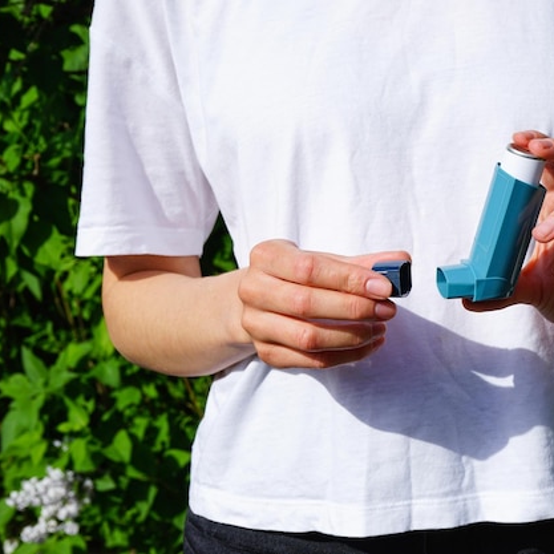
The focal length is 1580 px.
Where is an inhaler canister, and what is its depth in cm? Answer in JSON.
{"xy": [500, 231], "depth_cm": 85.0}
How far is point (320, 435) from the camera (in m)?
0.937
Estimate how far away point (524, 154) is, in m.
0.840
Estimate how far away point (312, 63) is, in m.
0.930
